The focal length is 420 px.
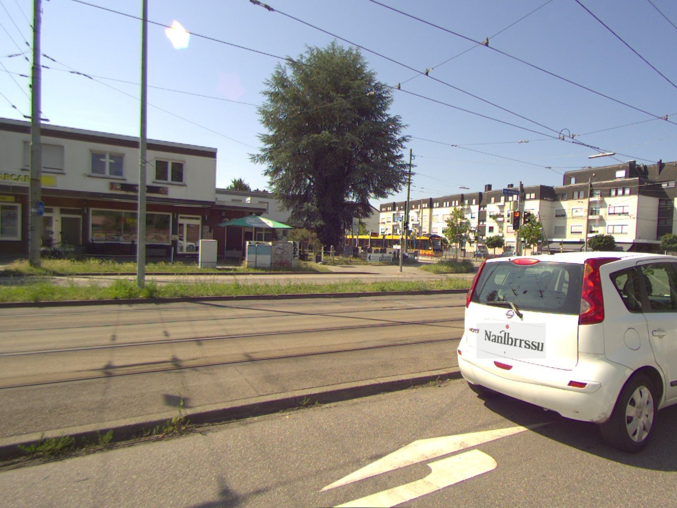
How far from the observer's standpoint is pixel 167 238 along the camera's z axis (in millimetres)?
27935

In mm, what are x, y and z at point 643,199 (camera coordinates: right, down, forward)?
(46253, -7972, 60670)

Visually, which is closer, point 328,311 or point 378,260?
point 328,311

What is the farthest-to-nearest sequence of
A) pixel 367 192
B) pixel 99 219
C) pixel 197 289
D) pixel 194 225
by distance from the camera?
pixel 367 192 → pixel 194 225 → pixel 99 219 → pixel 197 289

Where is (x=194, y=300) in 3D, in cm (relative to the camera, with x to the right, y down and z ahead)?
(-333, 104, 990)

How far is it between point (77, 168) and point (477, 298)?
25818 mm

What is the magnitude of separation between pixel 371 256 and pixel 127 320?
23357 mm

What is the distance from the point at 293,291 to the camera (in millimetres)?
11381

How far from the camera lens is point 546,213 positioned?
7140 cm

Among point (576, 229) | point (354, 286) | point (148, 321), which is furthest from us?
point (576, 229)

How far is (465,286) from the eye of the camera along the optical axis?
14.3 ft

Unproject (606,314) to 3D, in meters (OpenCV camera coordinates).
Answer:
(2.09, 0.45, 3.12)

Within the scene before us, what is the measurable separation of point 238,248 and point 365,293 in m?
14.5

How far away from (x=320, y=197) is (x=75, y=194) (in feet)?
61.9

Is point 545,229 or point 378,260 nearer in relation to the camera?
point 378,260

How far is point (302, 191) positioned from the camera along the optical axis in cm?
3973

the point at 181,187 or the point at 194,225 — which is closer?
the point at 181,187

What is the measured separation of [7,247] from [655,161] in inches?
3113

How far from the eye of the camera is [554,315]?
10.6ft

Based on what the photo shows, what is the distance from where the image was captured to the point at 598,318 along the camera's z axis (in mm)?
3079

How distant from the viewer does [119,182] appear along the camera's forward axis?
81.2ft

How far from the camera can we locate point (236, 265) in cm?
2184

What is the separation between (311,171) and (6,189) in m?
20.3
